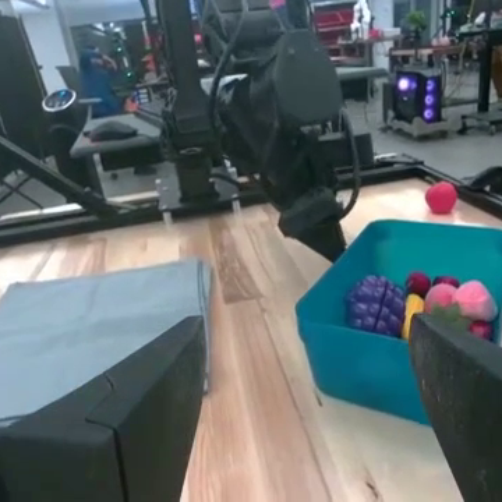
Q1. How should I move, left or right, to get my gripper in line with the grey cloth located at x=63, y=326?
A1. left

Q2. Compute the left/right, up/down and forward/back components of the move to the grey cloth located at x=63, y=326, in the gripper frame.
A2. Left: 20.8 cm, down: 16.6 cm, forward: 28.9 cm.

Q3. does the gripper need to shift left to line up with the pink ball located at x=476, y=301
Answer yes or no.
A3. No.

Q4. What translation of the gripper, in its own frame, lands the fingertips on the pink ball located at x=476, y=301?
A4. Right: 14.9 cm, down: 9.8 cm, forward: 21.0 cm.

